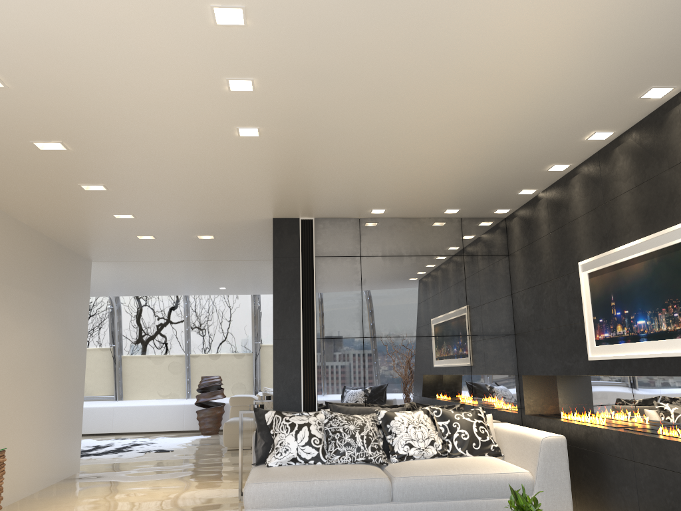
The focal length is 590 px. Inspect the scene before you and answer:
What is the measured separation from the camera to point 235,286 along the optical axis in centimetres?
1130

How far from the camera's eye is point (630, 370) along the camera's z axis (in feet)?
13.9

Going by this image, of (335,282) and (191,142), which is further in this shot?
(335,282)

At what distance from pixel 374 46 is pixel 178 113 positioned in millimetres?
1437

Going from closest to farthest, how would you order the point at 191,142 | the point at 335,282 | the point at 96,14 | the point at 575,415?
the point at 96,14 → the point at 191,142 → the point at 575,415 → the point at 335,282

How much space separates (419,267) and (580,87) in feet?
10.3

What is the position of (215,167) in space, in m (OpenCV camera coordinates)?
(-1.02, -0.72, 4.81)

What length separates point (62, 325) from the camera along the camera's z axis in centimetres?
743

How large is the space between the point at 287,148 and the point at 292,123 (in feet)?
1.48

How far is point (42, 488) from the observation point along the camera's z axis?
6808 mm

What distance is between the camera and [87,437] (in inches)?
499

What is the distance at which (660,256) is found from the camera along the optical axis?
12.7 ft

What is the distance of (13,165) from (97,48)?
2118mm

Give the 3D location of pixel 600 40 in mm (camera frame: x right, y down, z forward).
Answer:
(1354, -1121, 3074)

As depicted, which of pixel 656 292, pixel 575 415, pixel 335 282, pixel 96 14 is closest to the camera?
pixel 96 14

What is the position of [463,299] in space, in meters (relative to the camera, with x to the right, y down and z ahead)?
(1.34, 0.48, 6.41)

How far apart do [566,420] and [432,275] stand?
6.45 ft

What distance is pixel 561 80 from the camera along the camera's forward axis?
3.49m

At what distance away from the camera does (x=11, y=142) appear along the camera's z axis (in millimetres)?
4199

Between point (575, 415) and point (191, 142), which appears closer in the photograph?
point (191, 142)

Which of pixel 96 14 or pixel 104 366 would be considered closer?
pixel 96 14

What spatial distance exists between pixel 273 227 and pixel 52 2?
387 cm

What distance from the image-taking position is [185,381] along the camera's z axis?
13432mm
